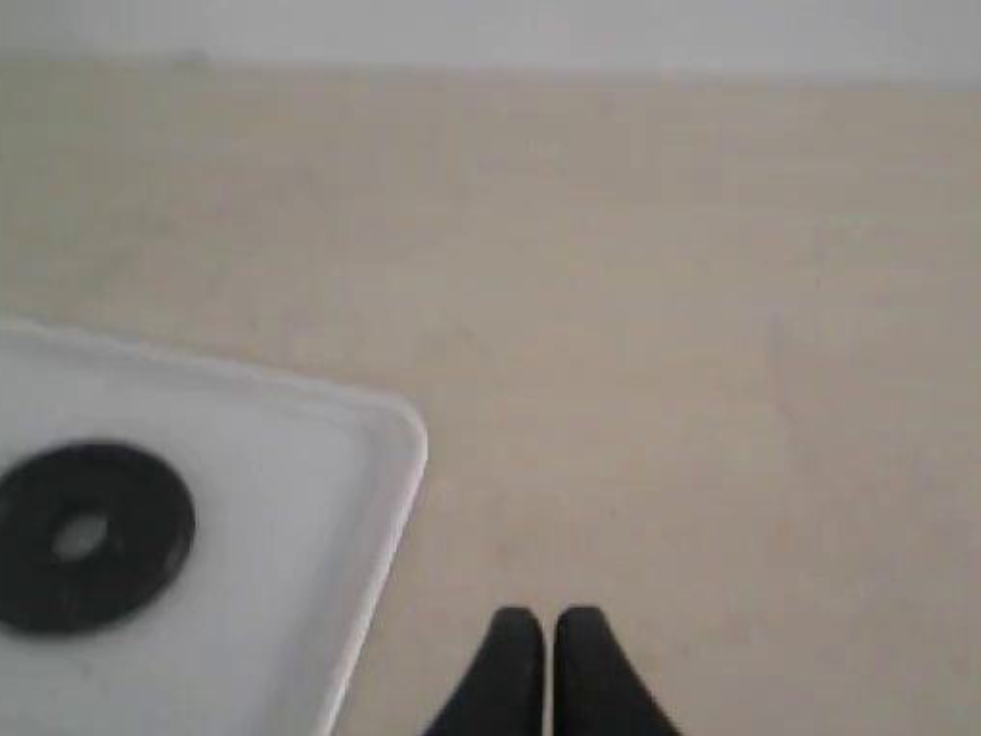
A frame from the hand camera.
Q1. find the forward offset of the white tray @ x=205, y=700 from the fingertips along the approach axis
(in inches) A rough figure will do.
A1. Around 8 inches

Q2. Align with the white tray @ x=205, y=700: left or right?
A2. Left

